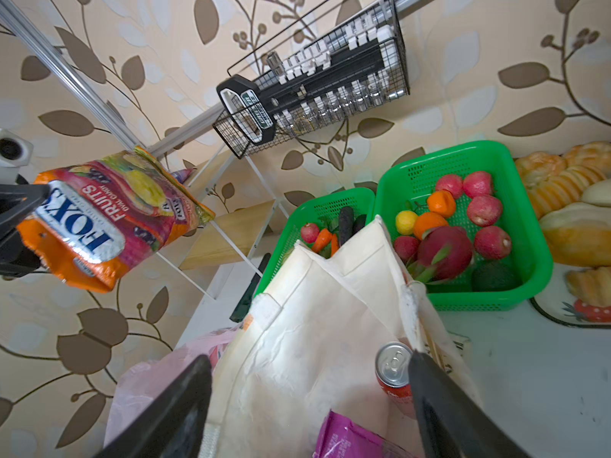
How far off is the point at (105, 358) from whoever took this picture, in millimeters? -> approx. 720 mm
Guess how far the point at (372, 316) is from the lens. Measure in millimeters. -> approx. 414 mm
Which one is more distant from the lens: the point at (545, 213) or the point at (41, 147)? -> the point at (41, 147)
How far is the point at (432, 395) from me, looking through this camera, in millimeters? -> approx. 77 mm
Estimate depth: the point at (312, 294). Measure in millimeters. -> approx. 344 mm
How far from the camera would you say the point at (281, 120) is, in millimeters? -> approx. 485 mm
